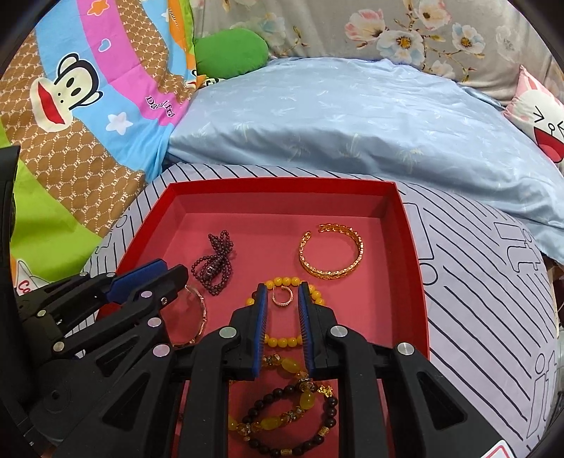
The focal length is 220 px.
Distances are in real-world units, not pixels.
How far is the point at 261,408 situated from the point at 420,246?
0.200 meters

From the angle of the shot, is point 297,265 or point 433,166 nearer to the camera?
point 297,265

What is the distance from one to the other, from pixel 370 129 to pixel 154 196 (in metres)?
0.349

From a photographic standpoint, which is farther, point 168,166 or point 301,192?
point 168,166

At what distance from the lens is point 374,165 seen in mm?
288

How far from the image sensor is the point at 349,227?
211 mm

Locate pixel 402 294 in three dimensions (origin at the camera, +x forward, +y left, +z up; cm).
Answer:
(14.3, -8.9, -4.3)

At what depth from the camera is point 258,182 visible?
20.5cm

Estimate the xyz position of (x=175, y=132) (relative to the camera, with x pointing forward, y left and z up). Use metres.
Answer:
(0.370, 0.220, 0.213)

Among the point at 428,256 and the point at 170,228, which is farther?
the point at 170,228

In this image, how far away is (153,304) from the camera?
9.6 cm

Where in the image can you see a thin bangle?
(203, 310)

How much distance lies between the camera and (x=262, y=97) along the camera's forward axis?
42.2 centimetres

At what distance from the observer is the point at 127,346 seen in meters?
0.063

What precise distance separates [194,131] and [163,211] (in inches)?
8.70

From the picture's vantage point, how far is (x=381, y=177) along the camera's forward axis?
29.5 cm

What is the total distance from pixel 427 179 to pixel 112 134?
22.40 inches

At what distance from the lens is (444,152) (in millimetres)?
241
